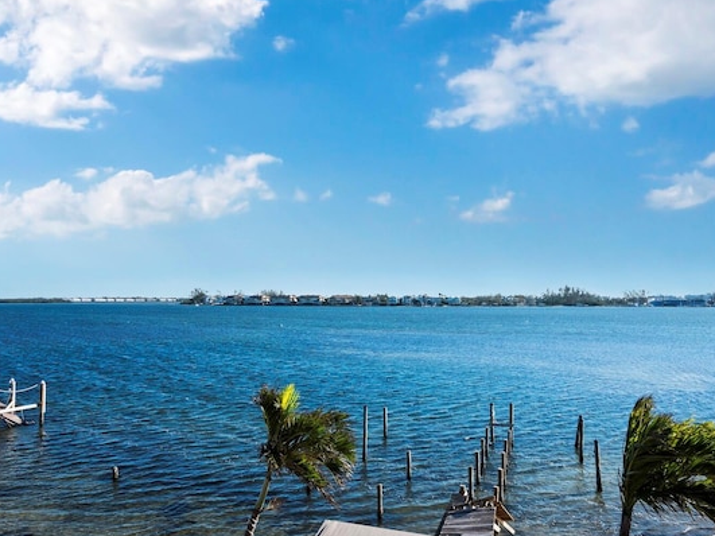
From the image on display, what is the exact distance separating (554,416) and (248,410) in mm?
20916

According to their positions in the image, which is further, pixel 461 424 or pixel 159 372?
pixel 159 372

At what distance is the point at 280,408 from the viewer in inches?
531

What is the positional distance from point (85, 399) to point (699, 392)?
5104cm

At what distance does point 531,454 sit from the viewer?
33.9 m

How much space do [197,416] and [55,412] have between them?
9.77 metres

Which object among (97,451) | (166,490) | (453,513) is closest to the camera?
(453,513)

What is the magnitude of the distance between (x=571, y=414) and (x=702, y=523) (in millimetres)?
22686

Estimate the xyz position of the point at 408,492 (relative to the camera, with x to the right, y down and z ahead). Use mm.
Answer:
(2093, 9178, 26491)

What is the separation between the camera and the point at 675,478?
988cm

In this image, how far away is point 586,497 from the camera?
26.3 m

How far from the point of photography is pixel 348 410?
4562cm

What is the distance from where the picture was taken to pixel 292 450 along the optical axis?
13323 millimetres

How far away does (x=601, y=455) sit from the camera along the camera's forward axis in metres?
33.2

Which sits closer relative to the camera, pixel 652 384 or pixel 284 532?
pixel 284 532

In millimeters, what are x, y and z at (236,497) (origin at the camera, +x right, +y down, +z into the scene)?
(-4727, 8984, 25472)

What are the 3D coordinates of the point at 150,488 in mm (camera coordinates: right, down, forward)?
(-8485, 9038, 26811)

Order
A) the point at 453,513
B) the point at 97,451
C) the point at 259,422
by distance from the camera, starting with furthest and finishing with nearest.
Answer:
the point at 259,422 > the point at 97,451 > the point at 453,513

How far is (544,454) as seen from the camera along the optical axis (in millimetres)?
33810

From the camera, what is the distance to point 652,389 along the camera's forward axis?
59.2 metres

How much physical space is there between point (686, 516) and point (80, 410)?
3778 centimetres

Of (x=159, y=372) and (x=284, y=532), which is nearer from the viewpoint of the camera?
(x=284, y=532)

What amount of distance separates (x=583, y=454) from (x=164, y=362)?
5503cm
